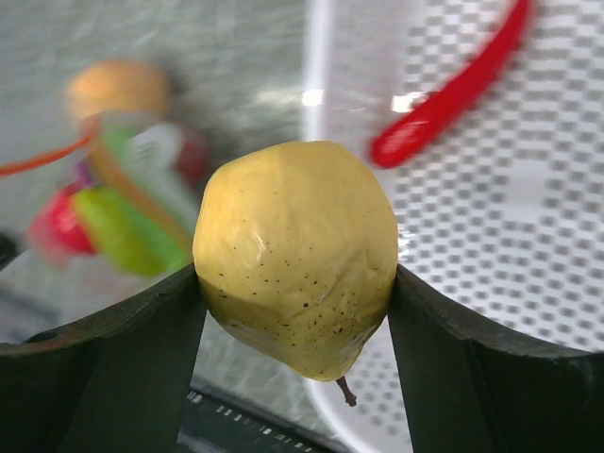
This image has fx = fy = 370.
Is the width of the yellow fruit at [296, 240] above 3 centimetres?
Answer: yes
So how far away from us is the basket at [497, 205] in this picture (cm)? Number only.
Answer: 25.0
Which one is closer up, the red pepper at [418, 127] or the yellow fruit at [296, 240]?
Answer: yellow fruit
